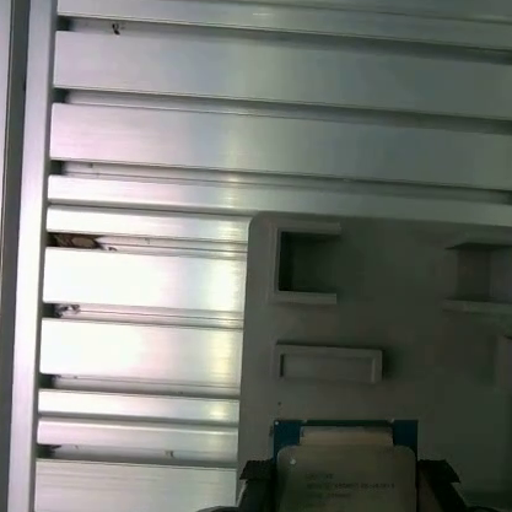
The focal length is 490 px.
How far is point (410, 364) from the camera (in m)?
0.268
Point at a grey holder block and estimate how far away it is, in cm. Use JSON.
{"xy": [490, 264], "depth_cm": 26.6}
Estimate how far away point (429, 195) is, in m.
0.272
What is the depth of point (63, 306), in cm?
26.9
